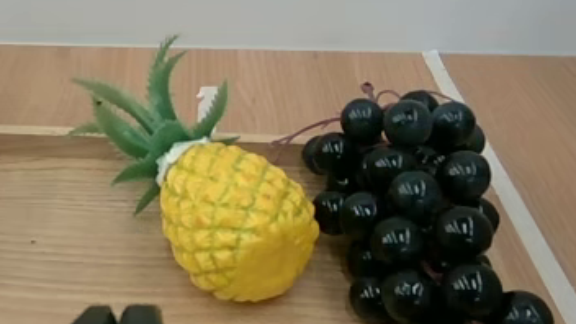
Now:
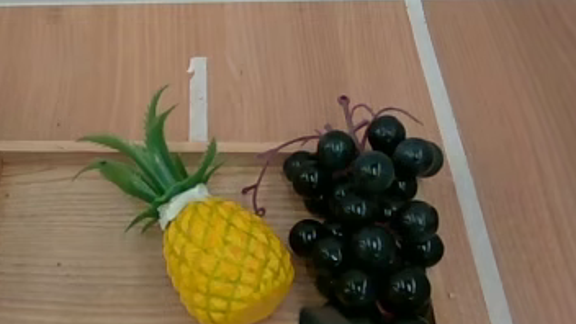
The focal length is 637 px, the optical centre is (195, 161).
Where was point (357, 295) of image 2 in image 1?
[399, 245]
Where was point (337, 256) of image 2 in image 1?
[372, 210]
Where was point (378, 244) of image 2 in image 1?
[422, 188]
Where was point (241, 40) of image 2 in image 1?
[254, 76]
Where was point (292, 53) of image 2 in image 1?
[307, 87]
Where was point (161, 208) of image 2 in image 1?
[160, 159]
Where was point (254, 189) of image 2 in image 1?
hidden
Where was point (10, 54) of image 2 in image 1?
[12, 78]
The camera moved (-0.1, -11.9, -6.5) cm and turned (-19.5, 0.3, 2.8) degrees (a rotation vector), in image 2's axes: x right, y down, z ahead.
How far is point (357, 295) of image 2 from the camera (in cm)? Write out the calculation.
Same point in image 1: (399, 245)
Lens distortion: small
Corrected for the turn = (399, 245) rotated by (19.5, -0.3, -2.8) degrees = (397, 16)
Shift in y = 16 - 295 = -279 px
Pixels from centre = 16 - 161 = -145 px
Depth = (focal length * move down - pixels from centre * move ahead) / shift = (637 * (-11.9) - (-145) * (-6.5)) / (-279) = (-7580.3 - 942.5) / (-279) = -8522.8 / (-279) = 30.5 cm
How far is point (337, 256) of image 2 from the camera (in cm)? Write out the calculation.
Same point in image 1: (372, 210)
Lens distortion: small
Corrected for the turn = (372, 210) rotated by (19.5, -0.3, -2.8) degrees = (371, -20)
Shift in y = -20 - 256 = -276 px
Pixels from centre = -20 - 161 = -181 px
Depth = (focal length * move down - pixels from centre * move ahead) / shift = (637 * (-11.9) - (-181) * (-6.5)) / (-276) = (-7580.3 - 1176.5) / (-276) = -8756.8 / (-276) = 31.7 cm
